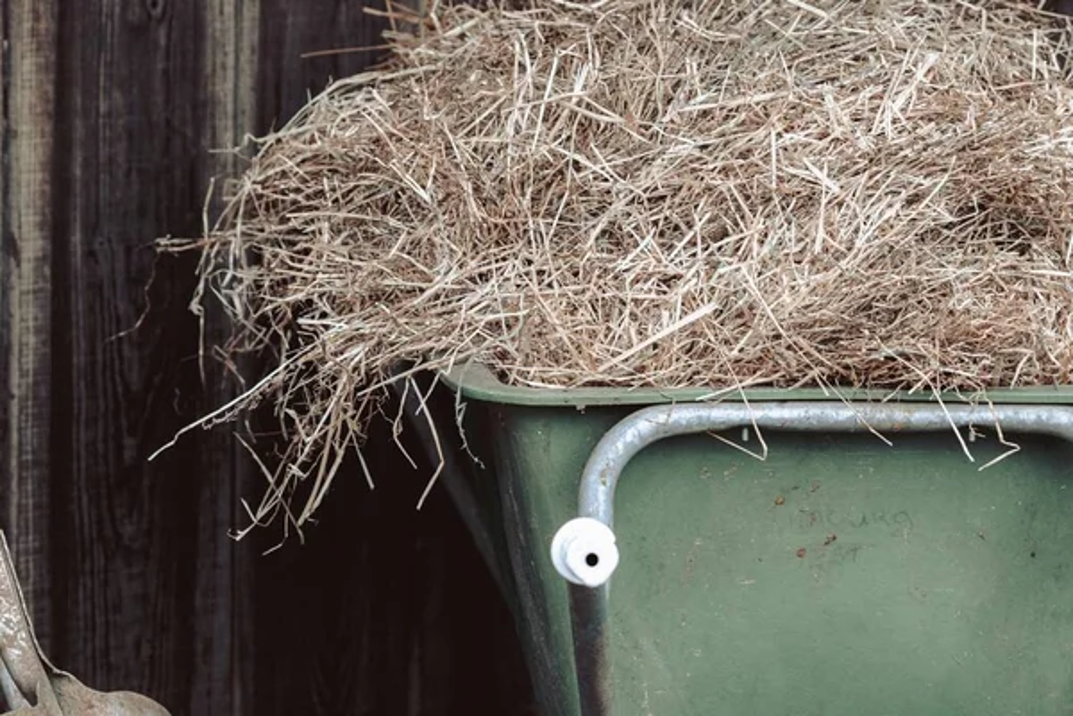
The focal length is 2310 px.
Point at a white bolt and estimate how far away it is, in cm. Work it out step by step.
Position in the image: (585, 552)
Edges: (564, 525), (605, 580)
Size in the image = √((605 - 564)² + (580 - 525)²) = 69 px
Physical size ≈ 5.3 cm
Distance = focal length × physical size / size in the image = 2310 × 5.3 / 69 = 177.4 cm
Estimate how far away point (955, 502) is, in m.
1.909
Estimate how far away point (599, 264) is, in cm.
207.8
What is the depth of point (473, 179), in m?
2.255
